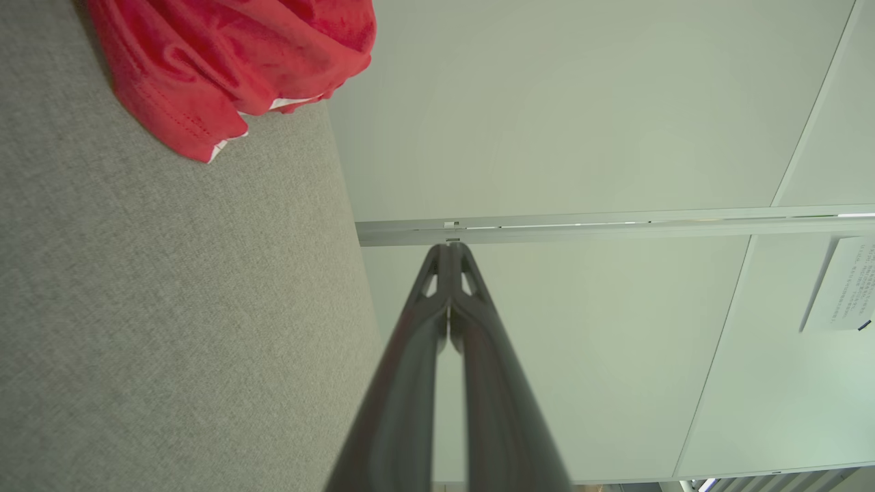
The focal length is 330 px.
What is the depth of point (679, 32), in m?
0.56
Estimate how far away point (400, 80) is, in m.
0.65
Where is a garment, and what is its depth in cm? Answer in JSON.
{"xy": [226, 61], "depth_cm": 15.6}
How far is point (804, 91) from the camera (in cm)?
57.2
